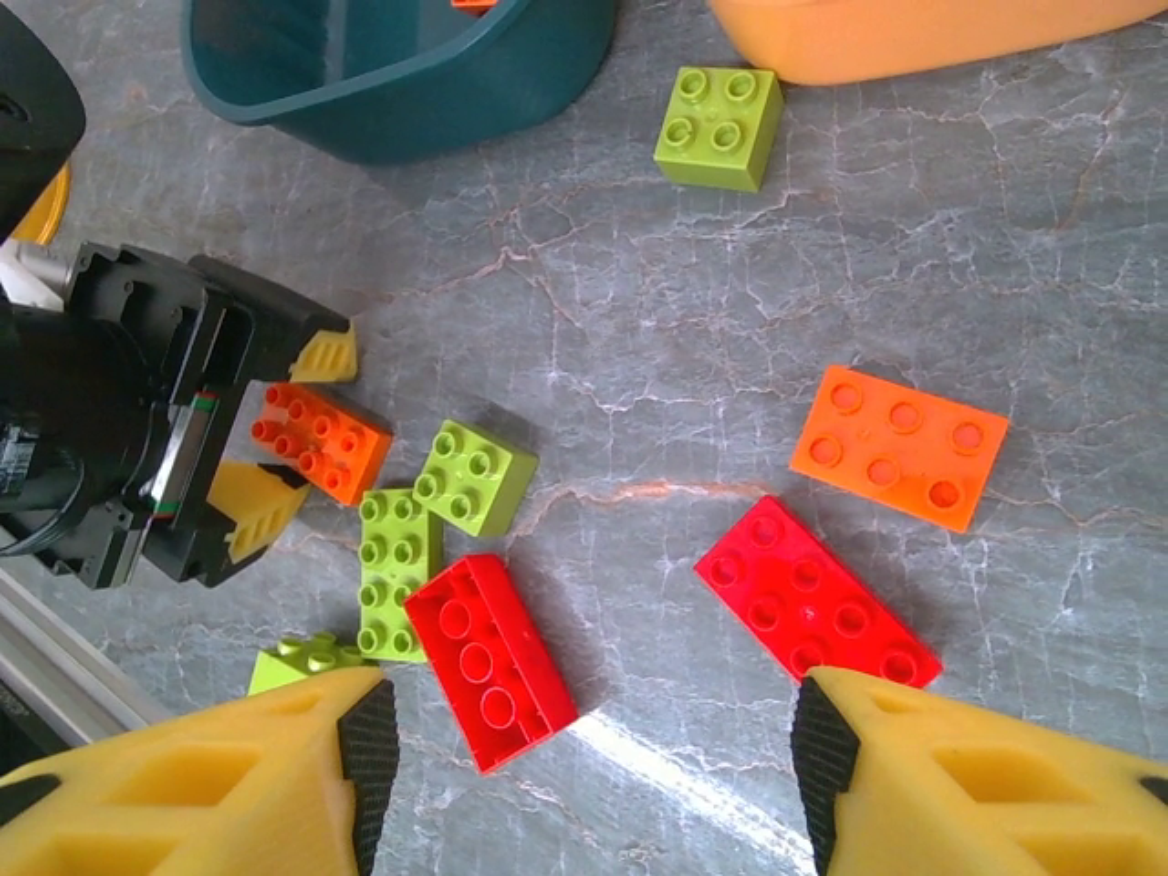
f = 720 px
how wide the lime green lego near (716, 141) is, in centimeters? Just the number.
3.6
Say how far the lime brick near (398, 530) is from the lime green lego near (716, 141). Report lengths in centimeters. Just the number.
17.5
